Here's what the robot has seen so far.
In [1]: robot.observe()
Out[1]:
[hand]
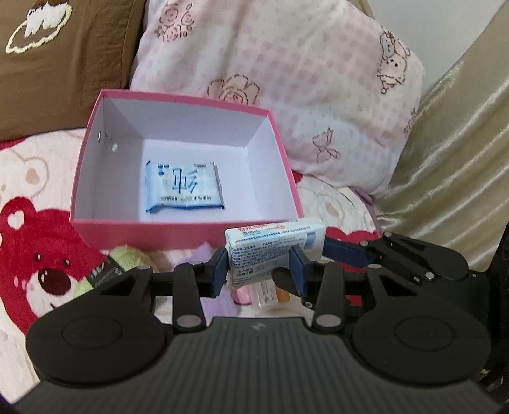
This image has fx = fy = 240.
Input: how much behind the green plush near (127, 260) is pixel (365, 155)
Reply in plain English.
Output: Around 24.7 centimeters, I think.
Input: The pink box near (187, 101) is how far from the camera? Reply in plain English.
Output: It's about 32.7 centimeters away.
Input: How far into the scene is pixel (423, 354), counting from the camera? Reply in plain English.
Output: Pixel (423, 354) sits about 3.9 centimeters away.
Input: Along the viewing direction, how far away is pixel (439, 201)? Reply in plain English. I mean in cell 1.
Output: Somewhere near 63.6 centimeters.
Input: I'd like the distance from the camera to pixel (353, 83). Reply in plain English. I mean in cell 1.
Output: Maybe 39.2 centimeters.
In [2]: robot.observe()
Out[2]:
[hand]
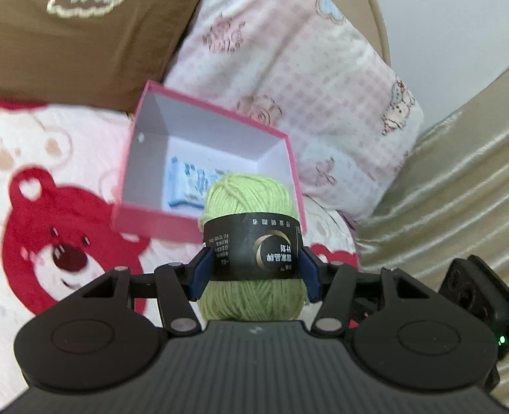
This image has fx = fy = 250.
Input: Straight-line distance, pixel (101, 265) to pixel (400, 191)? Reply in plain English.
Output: Just about 95.3 centimeters.
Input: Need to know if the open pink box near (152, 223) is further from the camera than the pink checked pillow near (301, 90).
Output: No.
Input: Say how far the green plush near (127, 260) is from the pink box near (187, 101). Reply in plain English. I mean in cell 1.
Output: Straight line: 23.8 centimeters.
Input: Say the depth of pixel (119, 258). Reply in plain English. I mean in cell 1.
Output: Roughly 22.6 centimeters.
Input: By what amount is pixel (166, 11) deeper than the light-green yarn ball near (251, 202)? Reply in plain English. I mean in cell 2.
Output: Around 13.8 centimeters deeper.
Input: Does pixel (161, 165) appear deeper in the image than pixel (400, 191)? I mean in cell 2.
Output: No.
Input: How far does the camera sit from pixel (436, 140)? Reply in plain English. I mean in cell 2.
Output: It's 72.2 centimeters away.
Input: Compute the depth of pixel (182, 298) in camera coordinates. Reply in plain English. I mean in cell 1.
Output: The depth is 7.2 centimeters.
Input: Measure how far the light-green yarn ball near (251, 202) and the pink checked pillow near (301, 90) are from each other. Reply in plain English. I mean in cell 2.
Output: I'd say 37.1 centimeters.
